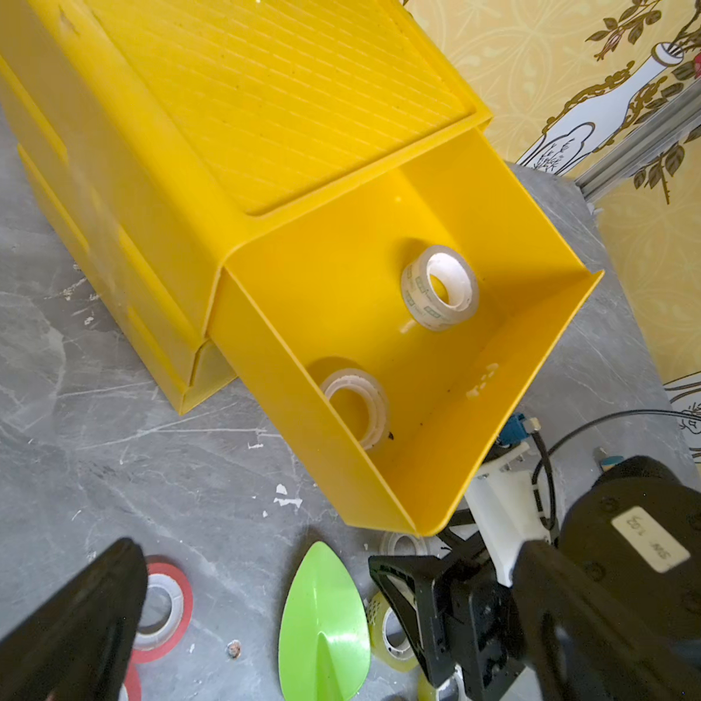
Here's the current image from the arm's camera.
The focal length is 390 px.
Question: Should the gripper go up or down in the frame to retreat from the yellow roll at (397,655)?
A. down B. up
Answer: B. up

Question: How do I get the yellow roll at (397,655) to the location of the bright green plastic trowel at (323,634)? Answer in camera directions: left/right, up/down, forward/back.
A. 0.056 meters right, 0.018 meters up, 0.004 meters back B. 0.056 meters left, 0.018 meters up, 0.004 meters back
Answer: B. 0.056 meters left, 0.018 meters up, 0.004 meters back

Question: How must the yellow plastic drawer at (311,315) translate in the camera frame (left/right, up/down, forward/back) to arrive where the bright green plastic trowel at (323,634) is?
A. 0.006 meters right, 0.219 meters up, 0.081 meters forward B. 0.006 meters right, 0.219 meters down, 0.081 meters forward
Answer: B. 0.006 meters right, 0.219 meters down, 0.081 meters forward

